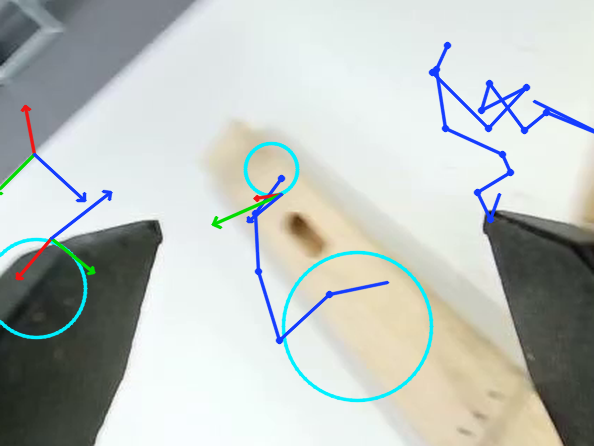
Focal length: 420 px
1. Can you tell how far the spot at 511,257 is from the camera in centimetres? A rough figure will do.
9 cm
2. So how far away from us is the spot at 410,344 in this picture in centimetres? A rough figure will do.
18 cm
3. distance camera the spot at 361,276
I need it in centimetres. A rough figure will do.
21 cm
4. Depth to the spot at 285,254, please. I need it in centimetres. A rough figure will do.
23 cm
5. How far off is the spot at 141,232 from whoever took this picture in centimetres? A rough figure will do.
9 cm
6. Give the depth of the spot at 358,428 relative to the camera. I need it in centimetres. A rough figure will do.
18 cm
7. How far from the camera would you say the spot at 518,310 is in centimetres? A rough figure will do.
9 cm
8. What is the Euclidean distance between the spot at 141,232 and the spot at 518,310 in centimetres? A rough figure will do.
8 cm
